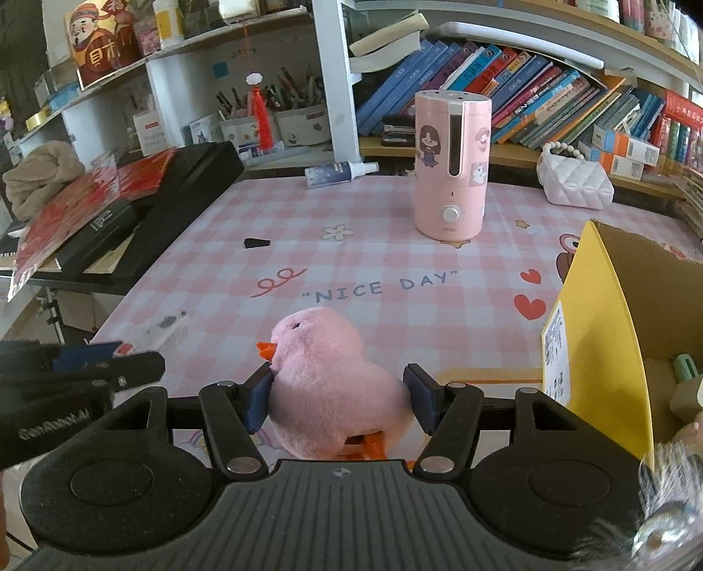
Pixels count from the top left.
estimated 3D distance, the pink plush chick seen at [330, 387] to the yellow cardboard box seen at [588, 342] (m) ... 0.151
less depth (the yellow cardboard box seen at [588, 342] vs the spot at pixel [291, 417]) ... spot at pixel [291, 417]
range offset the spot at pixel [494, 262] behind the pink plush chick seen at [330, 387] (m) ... 0.224
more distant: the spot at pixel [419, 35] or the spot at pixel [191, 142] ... spot at pixel [191, 142]
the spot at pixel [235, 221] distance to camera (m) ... 0.456
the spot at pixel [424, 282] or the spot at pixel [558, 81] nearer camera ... spot at pixel [424, 282]
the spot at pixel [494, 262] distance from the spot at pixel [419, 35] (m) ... 0.378
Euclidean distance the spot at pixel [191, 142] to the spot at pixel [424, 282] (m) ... 0.653
